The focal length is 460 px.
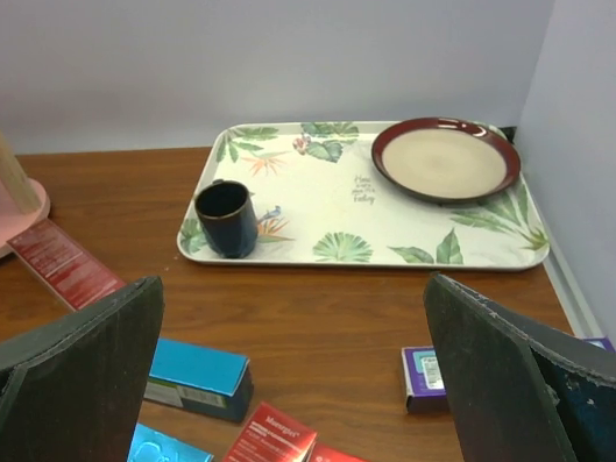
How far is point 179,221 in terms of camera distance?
0.623 m

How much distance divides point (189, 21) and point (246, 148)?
202 mm

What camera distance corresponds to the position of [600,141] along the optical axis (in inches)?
19.57

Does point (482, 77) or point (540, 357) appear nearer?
point (540, 357)

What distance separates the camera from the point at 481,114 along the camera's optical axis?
2.444ft

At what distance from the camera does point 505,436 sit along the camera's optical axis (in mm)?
92

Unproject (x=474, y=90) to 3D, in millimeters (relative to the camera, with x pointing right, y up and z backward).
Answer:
(259, 220, -716)

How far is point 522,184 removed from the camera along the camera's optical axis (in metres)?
0.610

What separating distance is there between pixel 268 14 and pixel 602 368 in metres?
0.670

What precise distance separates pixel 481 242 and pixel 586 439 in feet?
1.699

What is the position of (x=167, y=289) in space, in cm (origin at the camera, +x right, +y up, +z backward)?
(-16.7, -6.9, -53.9)

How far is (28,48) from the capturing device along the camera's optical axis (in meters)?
0.691

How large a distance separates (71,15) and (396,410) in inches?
26.93

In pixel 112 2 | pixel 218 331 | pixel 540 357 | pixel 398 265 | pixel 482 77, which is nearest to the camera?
pixel 540 357

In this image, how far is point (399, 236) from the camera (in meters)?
0.569

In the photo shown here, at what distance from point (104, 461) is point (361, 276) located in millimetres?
446

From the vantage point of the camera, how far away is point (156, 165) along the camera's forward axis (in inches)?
28.47

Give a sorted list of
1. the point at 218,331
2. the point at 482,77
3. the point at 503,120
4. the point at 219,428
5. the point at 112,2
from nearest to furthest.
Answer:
the point at 219,428 → the point at 218,331 → the point at 112,2 → the point at 482,77 → the point at 503,120

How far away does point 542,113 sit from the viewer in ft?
2.138

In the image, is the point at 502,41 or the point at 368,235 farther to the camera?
the point at 502,41

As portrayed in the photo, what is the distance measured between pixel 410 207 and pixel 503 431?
20.67 inches

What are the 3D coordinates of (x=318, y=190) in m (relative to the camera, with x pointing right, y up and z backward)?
(0.014, 0.057, -0.643)

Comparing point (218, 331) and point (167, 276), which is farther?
point (167, 276)
